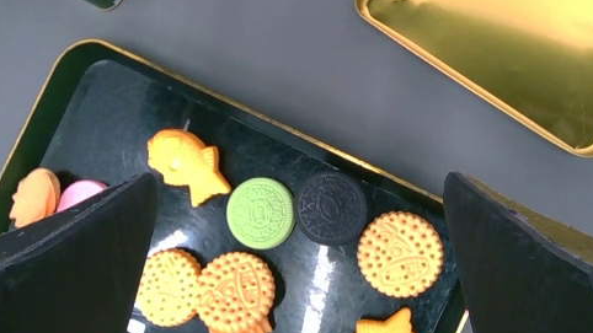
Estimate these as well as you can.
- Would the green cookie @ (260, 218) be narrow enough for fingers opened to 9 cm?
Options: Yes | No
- Yes
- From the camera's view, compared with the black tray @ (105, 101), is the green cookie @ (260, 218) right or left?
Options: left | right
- right
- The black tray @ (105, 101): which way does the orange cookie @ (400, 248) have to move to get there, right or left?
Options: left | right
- left
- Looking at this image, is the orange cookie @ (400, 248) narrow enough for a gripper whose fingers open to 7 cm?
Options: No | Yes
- Yes
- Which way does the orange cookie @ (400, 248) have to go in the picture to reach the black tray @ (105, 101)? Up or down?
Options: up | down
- up
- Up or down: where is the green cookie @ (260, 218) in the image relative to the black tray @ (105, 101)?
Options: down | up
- down
